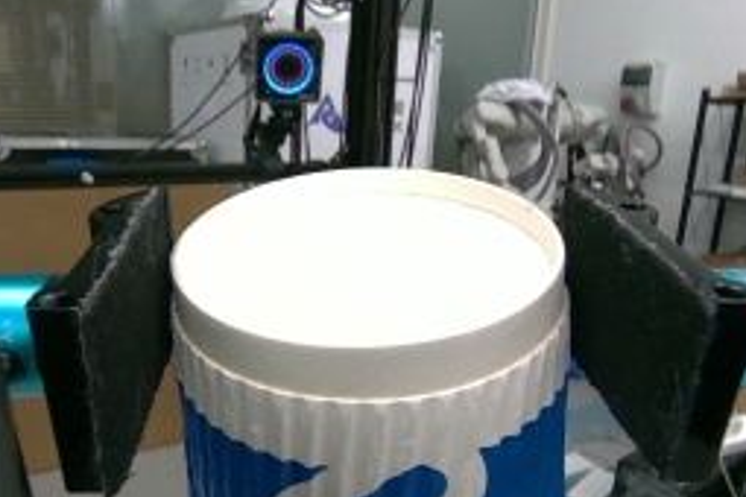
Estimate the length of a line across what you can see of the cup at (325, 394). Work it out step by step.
True span ~ 5.5 cm
Edge pixels: (182, 394), (566, 394)
Span in the image = 566 - 182 = 384 px
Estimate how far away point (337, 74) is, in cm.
200.6
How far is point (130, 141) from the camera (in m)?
2.21
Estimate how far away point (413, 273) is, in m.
0.09
